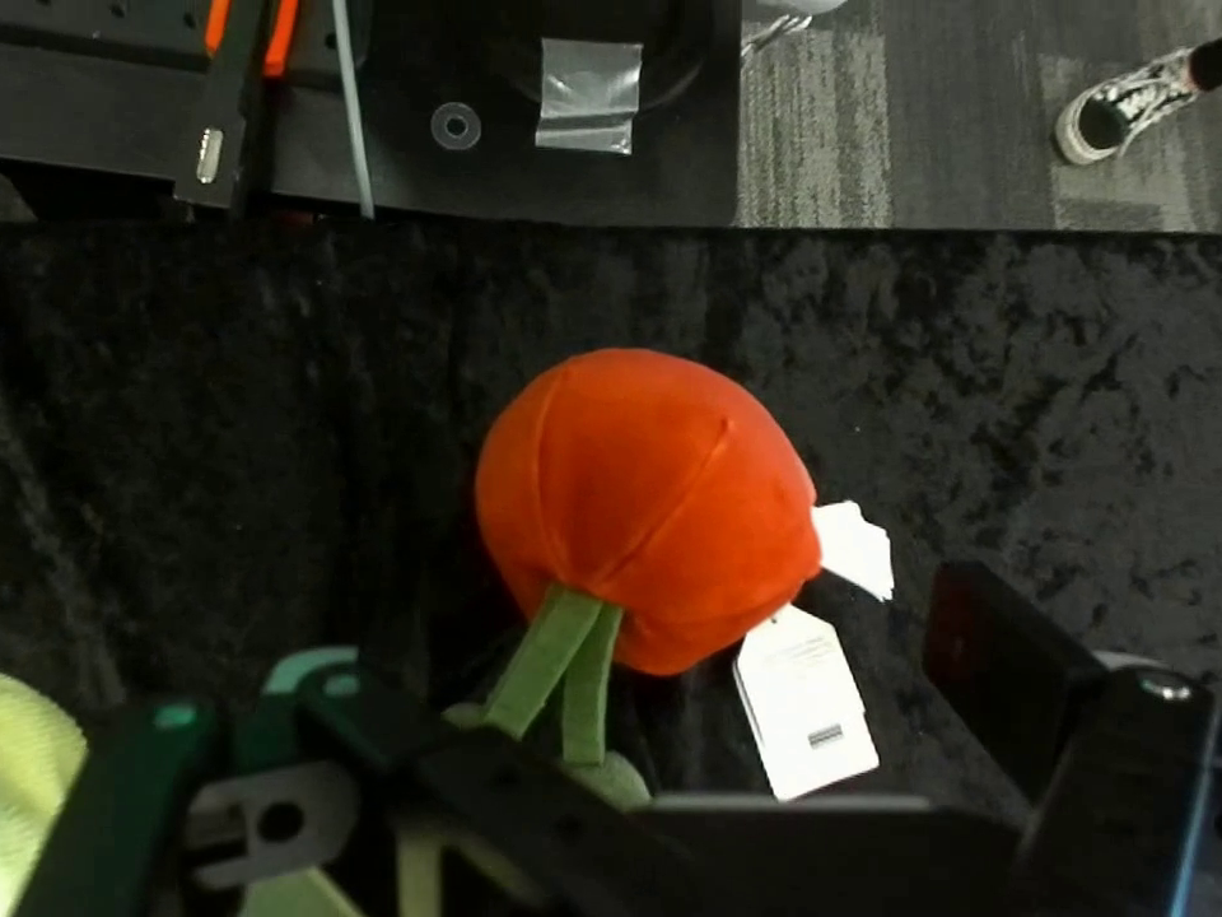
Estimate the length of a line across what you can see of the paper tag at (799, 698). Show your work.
Real span ≈ 3.4 cm
Endpoints: (747, 718), (853, 679)
Span in pixels = √((853 - 747)² + (718 - 679)²) = 113 px
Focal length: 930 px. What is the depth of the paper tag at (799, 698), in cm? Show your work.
Distance = focal length · real span / span in pixels = 930 · 3.4 / 113 = 28.0 cm
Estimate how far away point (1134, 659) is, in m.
0.28
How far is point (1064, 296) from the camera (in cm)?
30.1
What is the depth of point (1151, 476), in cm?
29.4
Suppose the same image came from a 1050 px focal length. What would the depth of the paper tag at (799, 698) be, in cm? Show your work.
Distance = focal length · real span / span in pixels = 1050 · 3.4 / 113 = 31.6 cm
